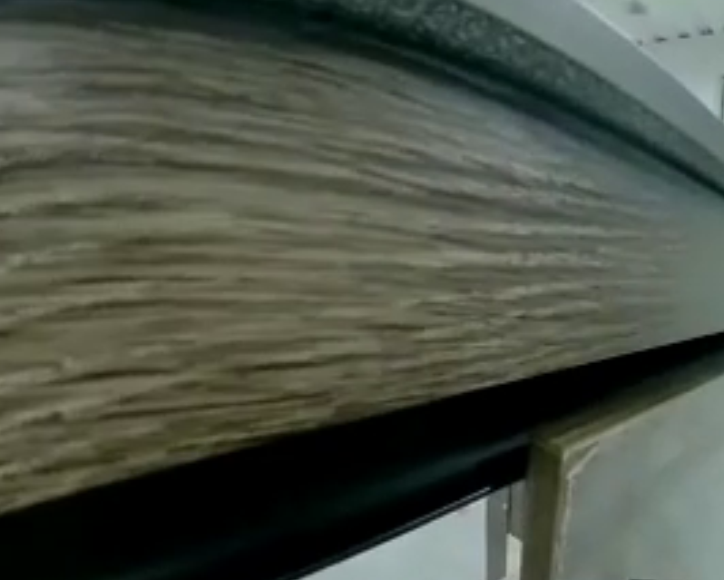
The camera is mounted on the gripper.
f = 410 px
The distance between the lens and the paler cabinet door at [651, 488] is 11.2 centimetres.
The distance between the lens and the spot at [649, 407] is 11.0 centimetres.
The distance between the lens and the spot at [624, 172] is 7.7 centimetres.
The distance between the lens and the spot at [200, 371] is 4.9 centimetres.
